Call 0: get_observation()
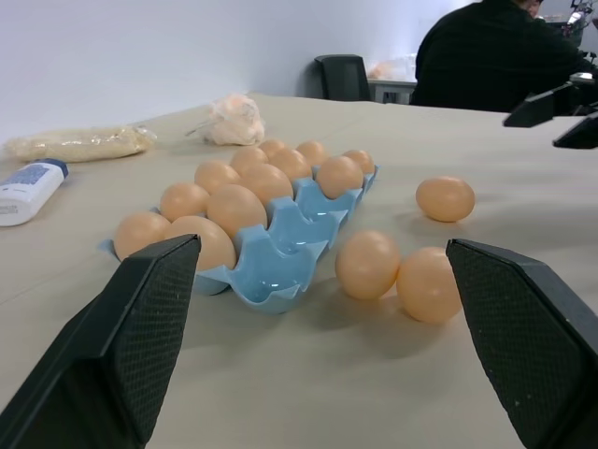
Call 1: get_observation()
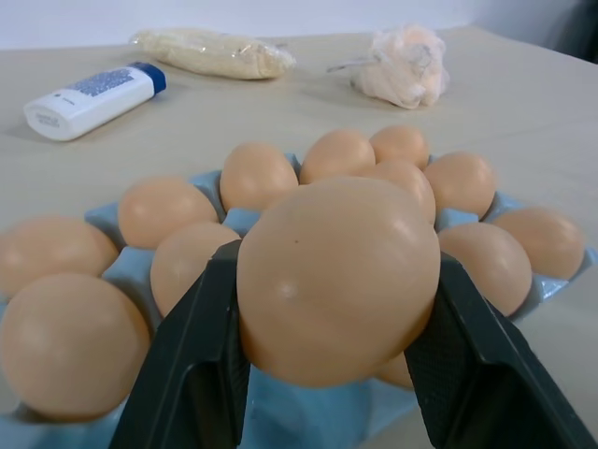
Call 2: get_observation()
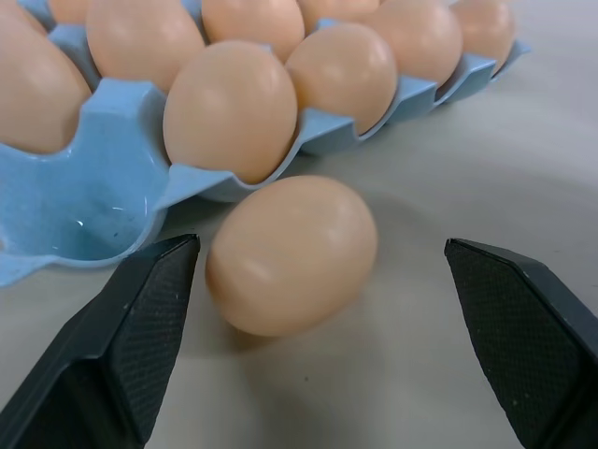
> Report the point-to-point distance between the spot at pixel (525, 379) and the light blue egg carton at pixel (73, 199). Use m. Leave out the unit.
0.133
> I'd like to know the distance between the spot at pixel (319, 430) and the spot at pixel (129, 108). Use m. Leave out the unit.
0.115
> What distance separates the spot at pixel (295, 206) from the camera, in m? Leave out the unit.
0.094
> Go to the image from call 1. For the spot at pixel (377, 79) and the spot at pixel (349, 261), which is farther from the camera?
spot at pixel (377, 79)
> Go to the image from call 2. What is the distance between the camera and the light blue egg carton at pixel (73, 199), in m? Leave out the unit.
0.120
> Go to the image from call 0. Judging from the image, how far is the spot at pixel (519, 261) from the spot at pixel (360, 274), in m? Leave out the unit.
0.136
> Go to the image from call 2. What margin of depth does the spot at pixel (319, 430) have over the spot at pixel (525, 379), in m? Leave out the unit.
0.025
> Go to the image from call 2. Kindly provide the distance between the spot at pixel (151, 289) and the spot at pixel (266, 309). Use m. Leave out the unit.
0.029
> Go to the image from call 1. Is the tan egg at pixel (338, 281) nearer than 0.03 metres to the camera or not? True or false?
false
